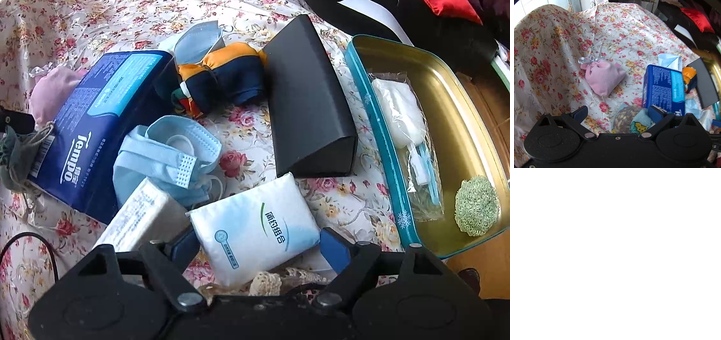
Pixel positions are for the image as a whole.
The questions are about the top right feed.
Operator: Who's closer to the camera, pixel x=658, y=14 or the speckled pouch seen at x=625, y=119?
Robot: The speckled pouch seen at x=625, y=119
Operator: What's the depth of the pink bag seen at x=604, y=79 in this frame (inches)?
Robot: 7.8 in
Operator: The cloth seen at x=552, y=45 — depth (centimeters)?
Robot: 16.6 cm
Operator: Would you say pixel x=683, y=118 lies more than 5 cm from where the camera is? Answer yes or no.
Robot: Yes
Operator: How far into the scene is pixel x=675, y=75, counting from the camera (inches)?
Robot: 7.4 in
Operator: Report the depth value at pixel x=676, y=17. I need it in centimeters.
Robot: 62.0 cm
